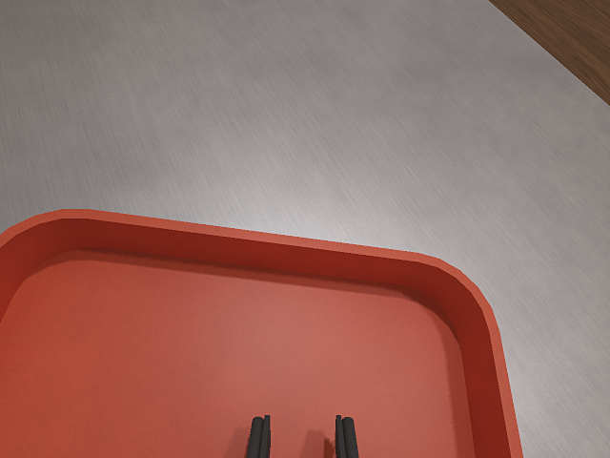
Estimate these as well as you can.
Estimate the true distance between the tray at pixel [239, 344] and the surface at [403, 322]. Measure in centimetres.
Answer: 5.7 cm
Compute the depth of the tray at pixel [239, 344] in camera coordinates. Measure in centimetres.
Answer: 12.9 cm
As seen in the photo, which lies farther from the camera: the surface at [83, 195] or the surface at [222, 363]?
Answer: The surface at [83, 195]
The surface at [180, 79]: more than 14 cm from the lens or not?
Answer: Yes
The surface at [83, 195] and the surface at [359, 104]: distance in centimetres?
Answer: 13.1 cm
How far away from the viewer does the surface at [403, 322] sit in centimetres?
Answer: 14.1 cm
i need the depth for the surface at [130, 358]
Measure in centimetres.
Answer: 12.3 cm
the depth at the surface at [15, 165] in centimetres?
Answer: 15.6 cm
